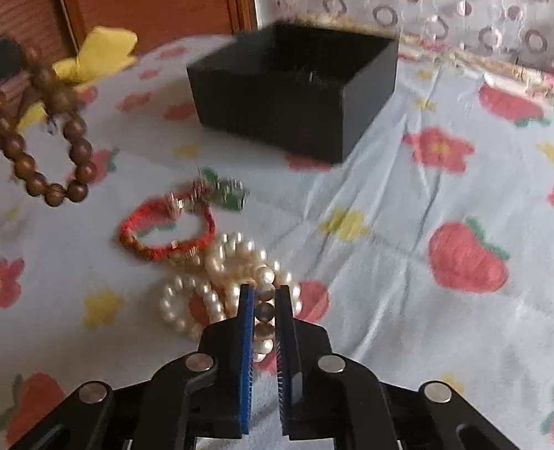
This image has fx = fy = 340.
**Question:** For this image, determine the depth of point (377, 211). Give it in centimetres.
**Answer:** ~19.1 cm.

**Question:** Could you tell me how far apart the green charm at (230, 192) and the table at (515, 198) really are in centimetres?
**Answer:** ~18.8 cm.

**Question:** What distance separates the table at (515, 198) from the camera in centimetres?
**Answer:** ~18.7 cm.

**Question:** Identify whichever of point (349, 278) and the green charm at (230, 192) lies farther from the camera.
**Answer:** The green charm at (230, 192).

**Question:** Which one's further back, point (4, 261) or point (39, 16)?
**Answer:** Point (39, 16).

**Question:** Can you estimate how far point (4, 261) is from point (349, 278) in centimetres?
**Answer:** ~23.3 cm.

